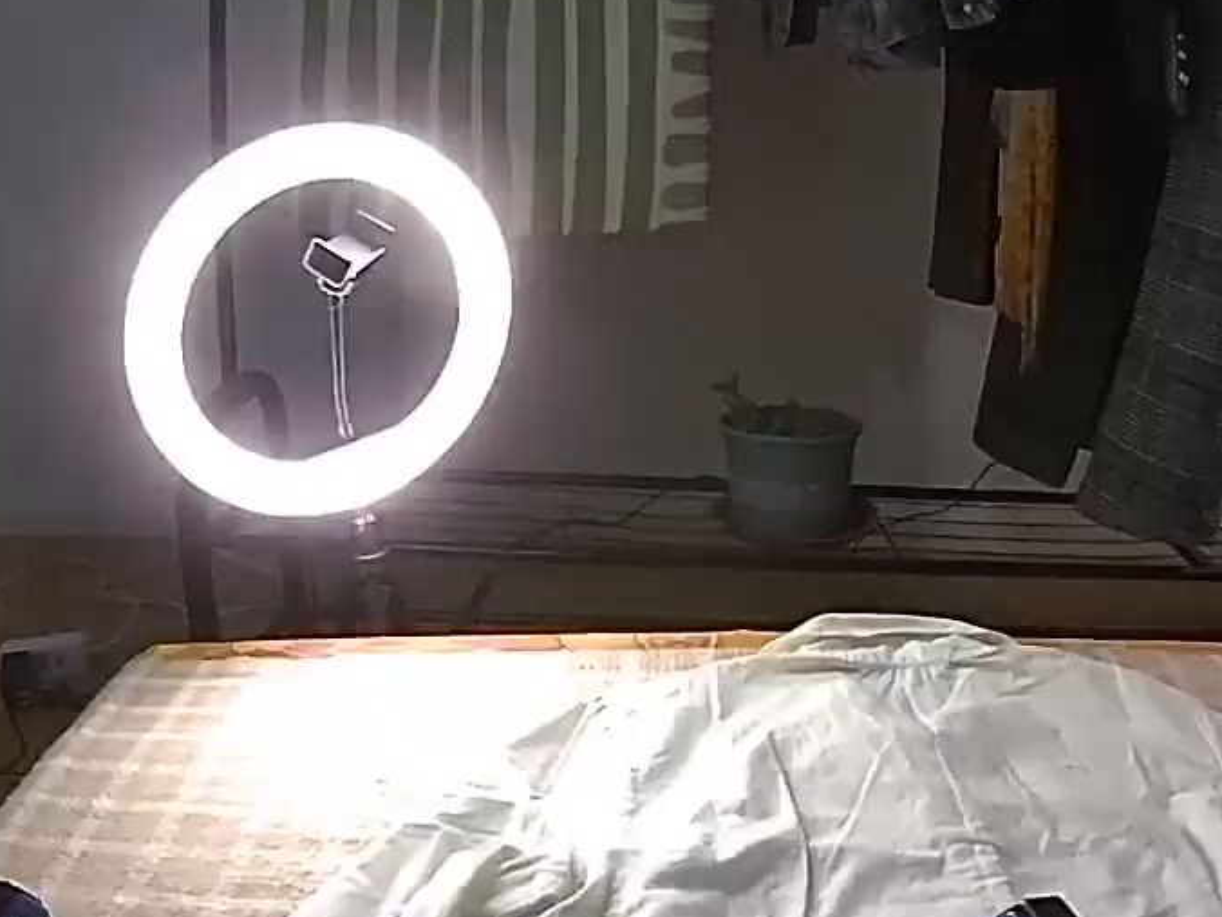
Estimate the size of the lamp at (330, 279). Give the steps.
Actual size ≈ 25.2 cm
Opposite edges: (248, 508), (385, 129)
Apparent size = √((385 − 248)² + (508 − 129)²) = 403 px
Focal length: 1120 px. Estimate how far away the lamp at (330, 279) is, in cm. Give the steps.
Distance from the camera = focal length × actual size / apparent size = 1120 × 25.2 / 403 = 70.0 cm
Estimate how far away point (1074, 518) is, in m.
1.193
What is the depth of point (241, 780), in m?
0.629
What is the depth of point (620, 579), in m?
1.141
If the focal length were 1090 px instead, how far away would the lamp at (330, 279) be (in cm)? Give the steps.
Distance from the camera = focal length × actual size / apparent size = 1090 × 25.2 / 403 = 68.2 cm
